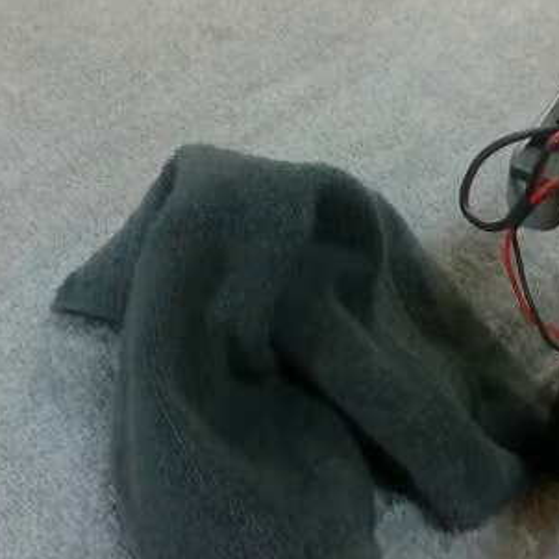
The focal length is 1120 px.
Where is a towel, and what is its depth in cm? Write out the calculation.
Pixel: (269, 384)
Edges: (113, 475), (436, 269)
Apparent size = sqrt((436 - 113)**2 + (475 - 269)**2) = 383 px
Actual size ~ 15.4 cm
Distance = focal length * actual size / apparent size = 1120 * 15.4 / 383 = 45.0 cm
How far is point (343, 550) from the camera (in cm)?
40.3
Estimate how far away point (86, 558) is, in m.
0.395
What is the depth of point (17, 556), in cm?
39.2
